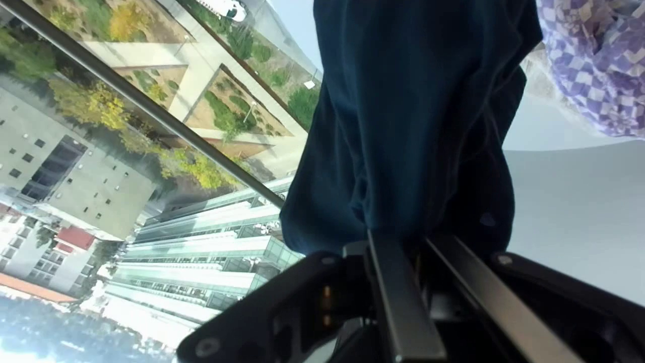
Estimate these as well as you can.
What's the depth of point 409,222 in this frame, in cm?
The camera is separated from point 409,222 by 13.6 cm.
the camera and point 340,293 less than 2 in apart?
no
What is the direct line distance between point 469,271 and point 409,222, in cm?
A straight line from point 469,271 to point 409,222 would be 3.3 cm long.
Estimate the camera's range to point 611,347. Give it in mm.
Measured from the camera, point 611,347 is 96 mm away.
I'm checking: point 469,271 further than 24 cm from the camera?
no
